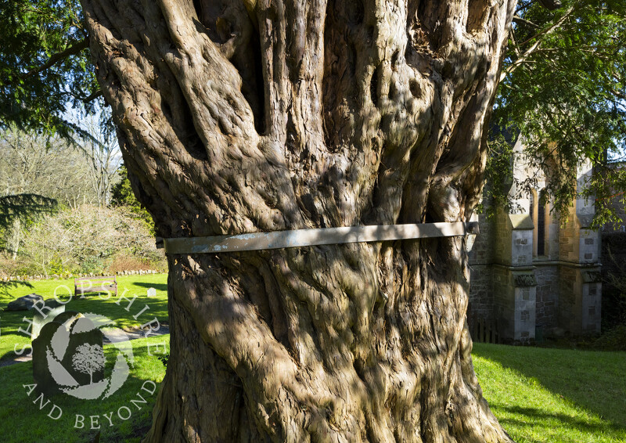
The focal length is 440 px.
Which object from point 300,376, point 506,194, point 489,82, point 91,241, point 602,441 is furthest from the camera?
point 91,241

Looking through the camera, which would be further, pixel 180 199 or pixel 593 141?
pixel 593 141

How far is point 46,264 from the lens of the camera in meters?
18.4

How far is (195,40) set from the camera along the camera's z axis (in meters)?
2.26

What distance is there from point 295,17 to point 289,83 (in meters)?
0.33

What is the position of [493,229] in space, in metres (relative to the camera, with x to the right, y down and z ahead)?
(6.60, 0.30, 16.00)

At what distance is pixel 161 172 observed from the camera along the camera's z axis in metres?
2.22

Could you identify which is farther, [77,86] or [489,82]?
[77,86]

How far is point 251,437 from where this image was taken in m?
2.16

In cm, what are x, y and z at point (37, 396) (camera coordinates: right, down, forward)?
(-391, 249, 621)

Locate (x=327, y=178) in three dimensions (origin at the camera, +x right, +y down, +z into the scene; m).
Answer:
(0.07, -0.22, 2.22)

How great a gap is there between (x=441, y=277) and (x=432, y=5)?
1669mm

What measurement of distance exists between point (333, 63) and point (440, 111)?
2.21 ft

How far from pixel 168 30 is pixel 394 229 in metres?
1.58

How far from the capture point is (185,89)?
2.20 meters

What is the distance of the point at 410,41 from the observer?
262cm

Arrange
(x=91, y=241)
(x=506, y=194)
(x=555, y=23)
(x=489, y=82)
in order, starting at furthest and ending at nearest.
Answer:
(x=91, y=241), (x=506, y=194), (x=555, y=23), (x=489, y=82)

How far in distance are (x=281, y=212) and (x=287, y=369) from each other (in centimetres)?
74

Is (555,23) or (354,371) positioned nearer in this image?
(354,371)

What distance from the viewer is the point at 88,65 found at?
24.4 feet

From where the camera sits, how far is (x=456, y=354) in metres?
2.73

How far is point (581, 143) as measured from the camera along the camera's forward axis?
6938mm

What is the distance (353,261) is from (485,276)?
50.3 feet
